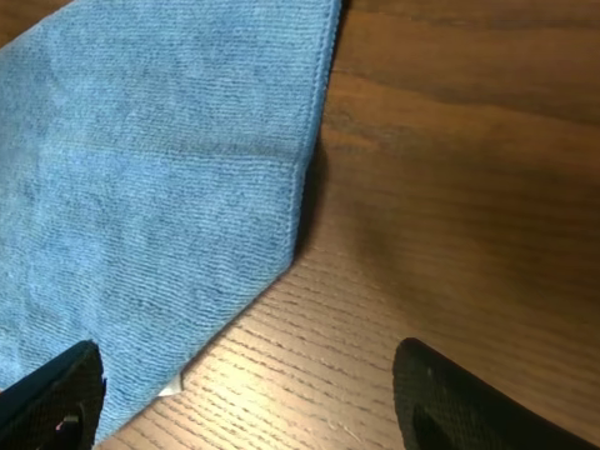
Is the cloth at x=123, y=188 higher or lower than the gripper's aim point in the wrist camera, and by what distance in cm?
up by 0.7 centimetres
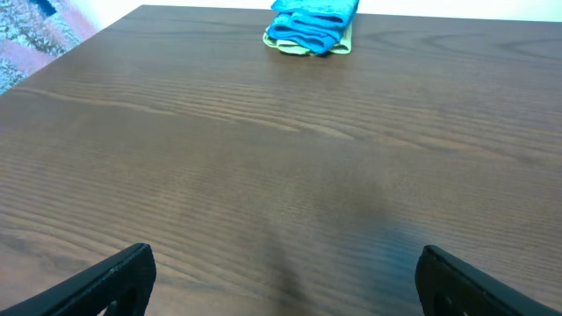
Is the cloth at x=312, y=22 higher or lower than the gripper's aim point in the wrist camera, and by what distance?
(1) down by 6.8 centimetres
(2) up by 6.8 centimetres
(2)
